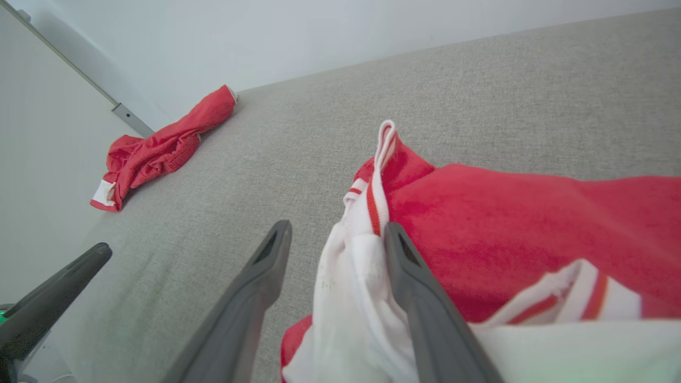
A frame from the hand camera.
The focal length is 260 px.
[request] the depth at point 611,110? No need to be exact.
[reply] 15cm
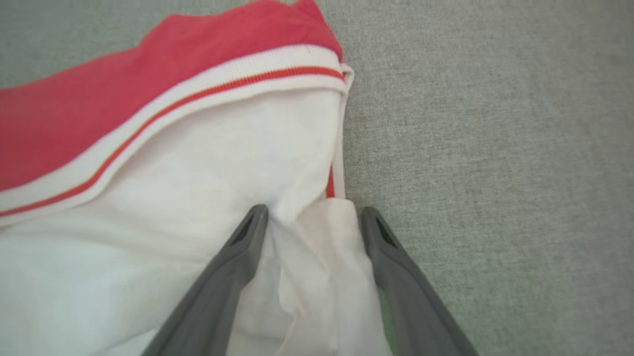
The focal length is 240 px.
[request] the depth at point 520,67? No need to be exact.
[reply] 11cm
